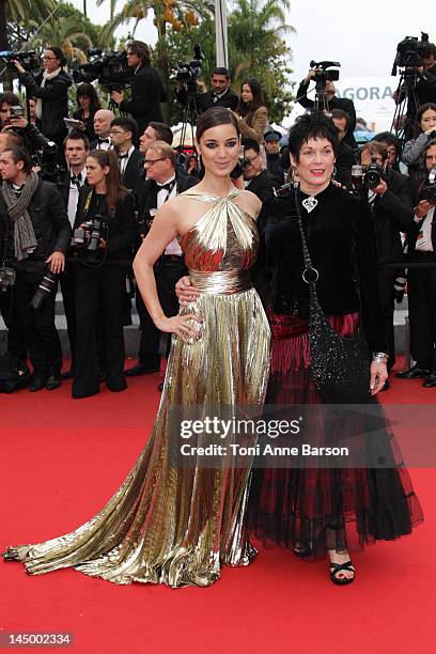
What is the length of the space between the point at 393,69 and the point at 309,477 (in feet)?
17.7

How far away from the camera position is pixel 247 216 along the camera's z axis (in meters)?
3.36

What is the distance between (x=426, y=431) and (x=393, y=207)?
5.48ft

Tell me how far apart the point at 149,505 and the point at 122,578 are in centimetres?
31

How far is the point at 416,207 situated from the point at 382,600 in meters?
3.60

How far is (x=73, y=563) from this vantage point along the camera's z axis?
11.2 ft

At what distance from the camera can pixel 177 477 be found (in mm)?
3396

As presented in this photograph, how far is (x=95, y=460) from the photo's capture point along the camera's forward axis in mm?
4750

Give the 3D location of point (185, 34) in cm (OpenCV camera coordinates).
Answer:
(-104, -937, 2731)

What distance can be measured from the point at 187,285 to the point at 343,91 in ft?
69.2

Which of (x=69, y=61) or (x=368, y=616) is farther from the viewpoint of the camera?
(x=69, y=61)

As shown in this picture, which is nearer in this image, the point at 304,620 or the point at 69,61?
the point at 304,620

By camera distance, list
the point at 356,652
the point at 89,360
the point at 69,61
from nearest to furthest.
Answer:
1. the point at 356,652
2. the point at 89,360
3. the point at 69,61

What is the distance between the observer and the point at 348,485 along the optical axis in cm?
317

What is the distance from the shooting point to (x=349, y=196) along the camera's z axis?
322 centimetres

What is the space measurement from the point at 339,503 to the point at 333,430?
273 mm

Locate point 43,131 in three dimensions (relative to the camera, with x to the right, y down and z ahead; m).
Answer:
(-1.78, -1.99, 8.70)

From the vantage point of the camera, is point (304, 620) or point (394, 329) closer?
point (304, 620)

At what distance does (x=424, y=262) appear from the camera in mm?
6160

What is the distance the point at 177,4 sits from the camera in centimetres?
2686

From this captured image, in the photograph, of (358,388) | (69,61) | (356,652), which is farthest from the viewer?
(69,61)

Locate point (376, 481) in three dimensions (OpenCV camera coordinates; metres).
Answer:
(0.59, 0.57, 3.16)

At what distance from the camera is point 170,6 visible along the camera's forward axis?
2581 centimetres
